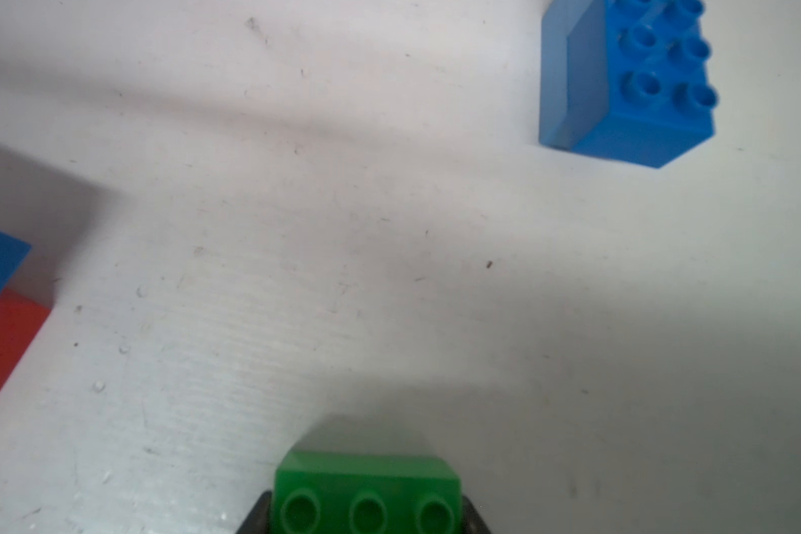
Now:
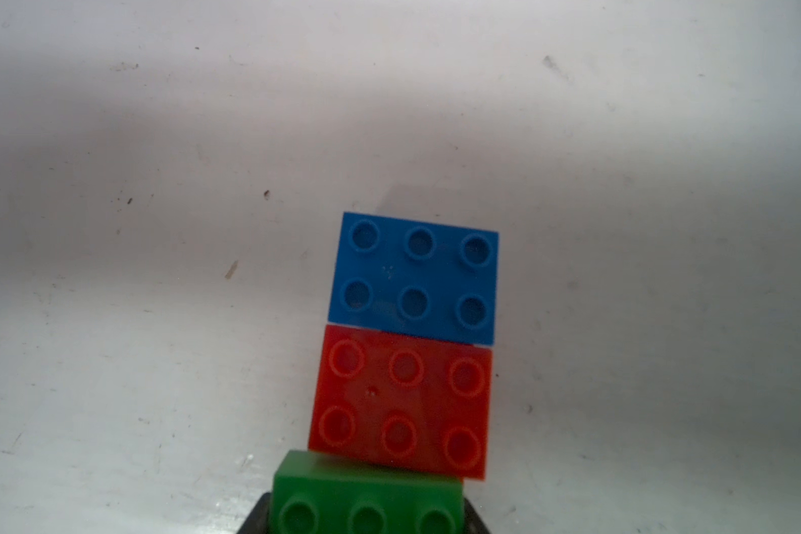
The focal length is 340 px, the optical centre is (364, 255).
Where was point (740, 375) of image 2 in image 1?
[314, 381]
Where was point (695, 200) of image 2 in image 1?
[299, 178]
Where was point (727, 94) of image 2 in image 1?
[355, 72]
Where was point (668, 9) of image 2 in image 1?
out of view
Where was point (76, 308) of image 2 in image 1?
out of view
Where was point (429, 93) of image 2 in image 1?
[26, 30]
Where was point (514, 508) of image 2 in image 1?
[3, 531]
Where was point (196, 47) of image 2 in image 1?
out of view
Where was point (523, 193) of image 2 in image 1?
[107, 150]
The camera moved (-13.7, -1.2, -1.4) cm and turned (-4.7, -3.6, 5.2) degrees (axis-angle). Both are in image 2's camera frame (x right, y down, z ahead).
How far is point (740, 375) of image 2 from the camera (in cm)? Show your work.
Same point in image 1: (314, 381)
Lens distortion: small, but non-square pixels can throw off triangulation
Depth by eye ≈ 11.9 cm
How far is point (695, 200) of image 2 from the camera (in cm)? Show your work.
Same point in image 1: (299, 178)
Lens distortion: small
With the camera's turn undone = (299, 178) rotated by (4.7, 3.6, -5.2) degrees = (312, 154)
Disparity in x = 312 − 695 = -383 px
Pixels from centre = 312 − 364 = -52 px
Depth = (focal length × move right − pixels from centre × move ahead) / disparity = (340 × (-13.7) − (-52) × (-1.4)) / (-383) = (-4658 − 72.8) / (-383) = -4730.8 / (-383) = 12.4 cm
